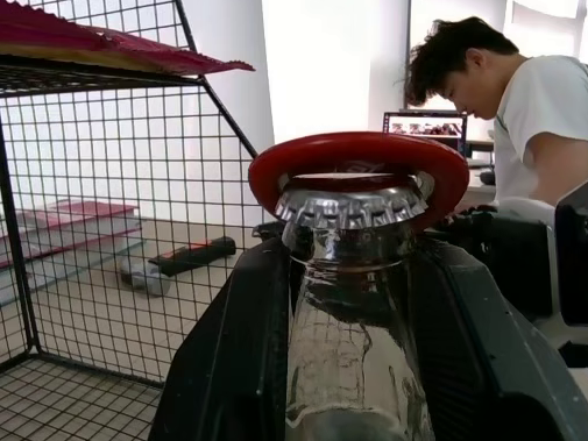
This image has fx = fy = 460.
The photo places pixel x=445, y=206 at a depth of 9 centimetres.
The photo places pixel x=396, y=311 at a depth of 8 centimetres.
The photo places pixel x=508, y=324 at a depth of 6 centimetres.
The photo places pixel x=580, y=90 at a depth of 88 centimetres.
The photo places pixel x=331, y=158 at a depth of 8 centimetres.
